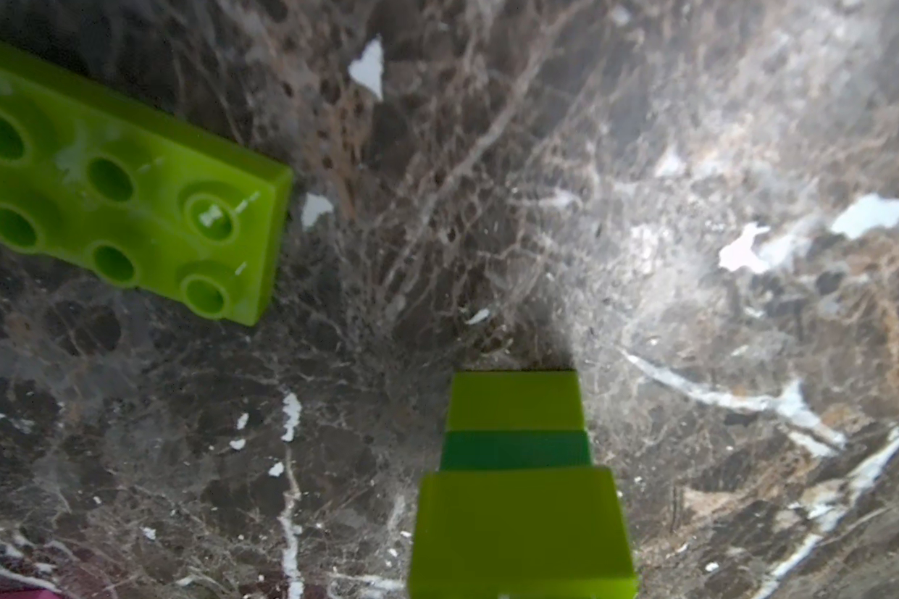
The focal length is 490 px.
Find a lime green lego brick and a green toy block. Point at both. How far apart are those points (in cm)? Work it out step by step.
Lime green lego brick: at (495, 399), depth: about 11.4 cm
Green toy block: at (26, 155), depth: about 7.9 cm
Offset in the image plane: about 8.5 cm
Depth offset = 11.4 - 7.9 = 3.5 cm
Straight-line distance = sqrt(offset in the image plane^2 + depth offset^2) = sqrt(8.5^2 + 3.5^2) = 9.2 cm
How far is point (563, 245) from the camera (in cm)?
10.3
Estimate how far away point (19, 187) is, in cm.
8.6
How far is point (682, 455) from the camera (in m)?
0.140
